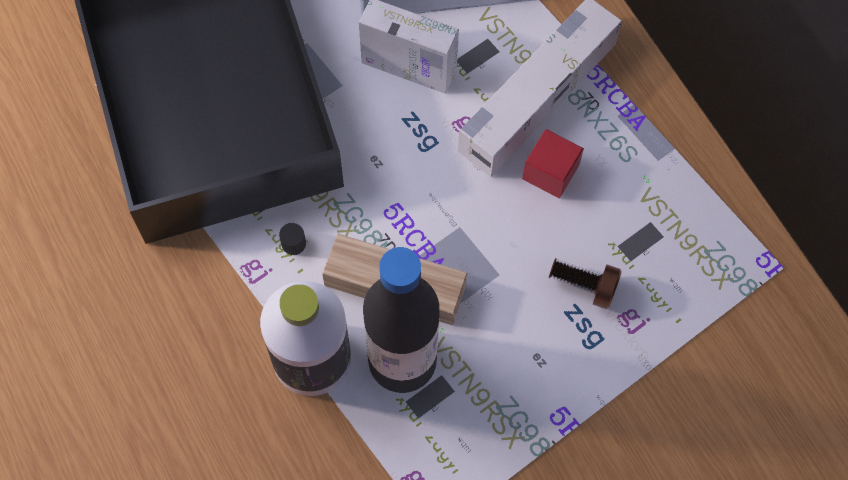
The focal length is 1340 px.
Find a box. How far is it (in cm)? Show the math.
Position in the image: (408, 45)
Opposite edges: (359, 27), (456, 62)
Size in pixels = sqrt((456 - 359)^2 + (62 - 27)^2) = 103 px
True size ≈ 9.5 cm
Depth = focal length * true size / size in pixels = 1340 * 9.5 / 103 = 123.6 cm
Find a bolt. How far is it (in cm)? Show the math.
Position in the image: (590, 280)
Opposite edges: (551, 268), (615, 289)
Size in pixels = sqrt((615 - 551)^2 + (289 - 268)^2) = 67 px
True size ≈ 5.9 cm
Depth = focal length * true size / size in pixels = 1340 * 5.9 / 67 = 118.0 cm
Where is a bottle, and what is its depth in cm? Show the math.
Position in the image: (306, 337)
Opposite edges: (268, 351), (346, 325)
Size in pixels = sqrt((346 - 268)^2 + (351 - 325)^2) = 82 px
True size ≈ 6.6 cm
Depth = focal length * true size / size in pixels = 1340 * 6.6 / 82 = 107.9 cm
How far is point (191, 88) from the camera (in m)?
1.270
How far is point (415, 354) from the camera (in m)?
1.066
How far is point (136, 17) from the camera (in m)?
1.299
